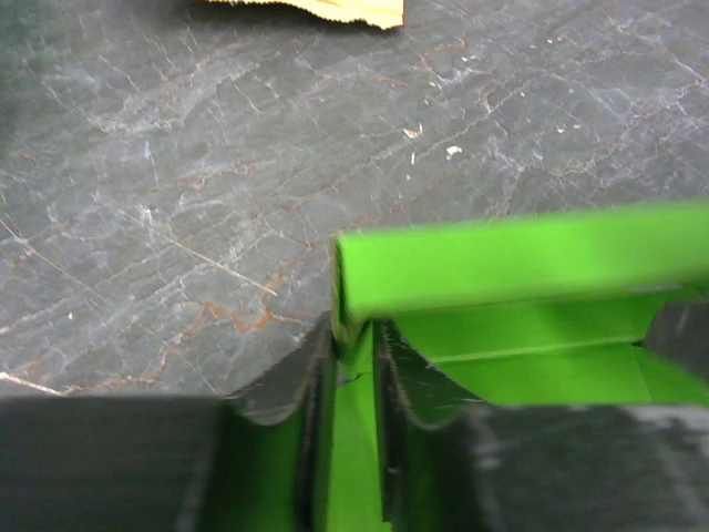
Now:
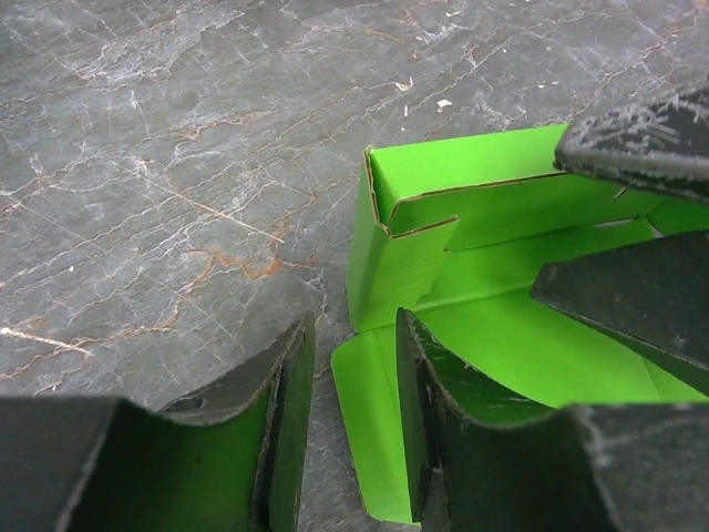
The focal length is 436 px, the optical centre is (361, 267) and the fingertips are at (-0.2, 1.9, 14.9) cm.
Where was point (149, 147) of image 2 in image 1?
[155, 197]
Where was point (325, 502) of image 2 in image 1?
out of view
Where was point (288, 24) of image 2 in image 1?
[301, 74]
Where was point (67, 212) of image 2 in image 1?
[73, 259]
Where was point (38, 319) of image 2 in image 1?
[33, 365]
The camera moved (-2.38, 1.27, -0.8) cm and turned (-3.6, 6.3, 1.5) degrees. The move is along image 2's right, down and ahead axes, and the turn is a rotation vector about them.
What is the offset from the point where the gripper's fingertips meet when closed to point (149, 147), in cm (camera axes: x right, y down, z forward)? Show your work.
Match in image 1: (155, 197)
Lens distortion: small
With the camera's turn undone = (155, 197) rotated by (3.6, -6.3, -1.5) degrees = (87, 170)
Disparity in x = 87 - 149 = -62 px
Pixels from centre = 87 - 361 = -274 px
Depth = (focal length · move right - pixels from centre · move ahead) / disparity = (436 · (-2.38) - (-274) · (-0.8)) / (-62) = (-1037.68 - 219.2) / (-62) = -1256.88 / (-62) = 20.3 cm
Right of the camera = (x - centre x) · depth / focal length = (149 - 361) · 20.3 / 436 = -9.9 cm
Down from the camera = (y - centre y) · depth / focal length = (147 - 267) · 20.3 / 436 = -5.6 cm
Offset = (right, down, depth) - fingertips = (-9.9, -5.6, 20.3) - (-0.2, 1.9, 14.9) = (-9.7, -7.5, 5.4) cm
Would closing now pinch that exact spot? no
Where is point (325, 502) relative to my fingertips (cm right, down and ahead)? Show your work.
Match in image 1: out of view, so can't triangulate
Depth ≈ 15.8 cm
Right of the camera = (x - centre x) · depth / focal length = (325 - 361) · 15.8 / 436 = -1.3 cm
Down from the camera = (y - centre y) · depth / focal length = (502 - 267) · 15.8 / 436 = 8.5 cm
Offset = (right, down, depth) - fingertips = (-1.3, 8.5, 15.8) - (-0.2, 1.9, 14.9) = (-1.1, 6.6, 0.9) cm
Would closing now pinch that exact spot? no
